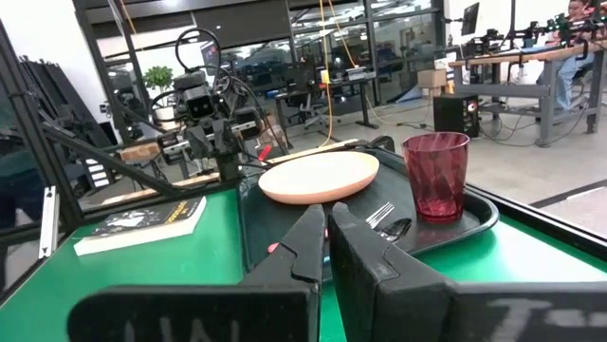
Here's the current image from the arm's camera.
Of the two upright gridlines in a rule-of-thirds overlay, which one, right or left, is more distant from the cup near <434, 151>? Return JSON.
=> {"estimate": "left"}
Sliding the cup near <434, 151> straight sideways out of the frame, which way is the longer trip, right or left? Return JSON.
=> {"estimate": "left"}
